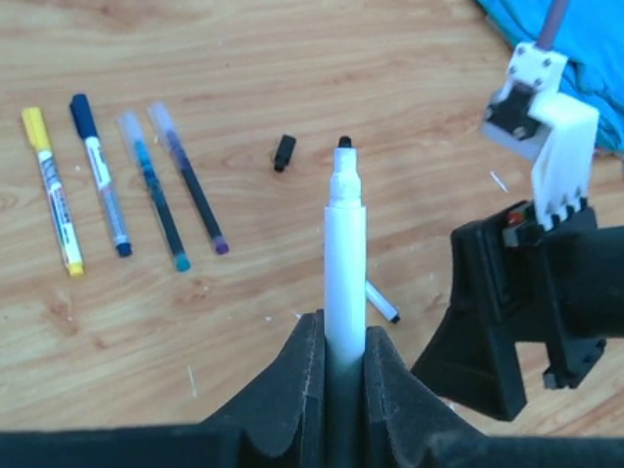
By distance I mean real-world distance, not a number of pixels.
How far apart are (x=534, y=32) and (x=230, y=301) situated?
0.463 meters

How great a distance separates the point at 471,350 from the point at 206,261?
0.713 ft

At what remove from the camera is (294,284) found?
42.6 cm

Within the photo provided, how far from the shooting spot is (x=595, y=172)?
0.576 metres

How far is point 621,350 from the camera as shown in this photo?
478mm

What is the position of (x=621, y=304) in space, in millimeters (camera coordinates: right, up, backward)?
(141, -32, -237)

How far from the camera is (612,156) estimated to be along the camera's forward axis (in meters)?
0.596

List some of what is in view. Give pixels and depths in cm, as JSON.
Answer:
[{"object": "white pen", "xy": [344, 237], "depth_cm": 11.4}, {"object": "teal cloth", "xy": [620, 21], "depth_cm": 66.6}]

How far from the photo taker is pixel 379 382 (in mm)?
96

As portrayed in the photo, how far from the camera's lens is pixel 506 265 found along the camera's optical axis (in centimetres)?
25.9

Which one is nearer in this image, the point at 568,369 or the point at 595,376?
the point at 568,369

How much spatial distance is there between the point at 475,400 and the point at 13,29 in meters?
0.458

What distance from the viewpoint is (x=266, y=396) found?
3.55 inches

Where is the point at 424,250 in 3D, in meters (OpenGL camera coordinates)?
(0.099, -0.014, -0.472)

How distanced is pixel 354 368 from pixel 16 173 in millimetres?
377

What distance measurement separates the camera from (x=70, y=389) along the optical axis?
0.353 m

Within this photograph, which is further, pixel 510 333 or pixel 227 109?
pixel 227 109

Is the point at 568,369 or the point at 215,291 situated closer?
the point at 568,369
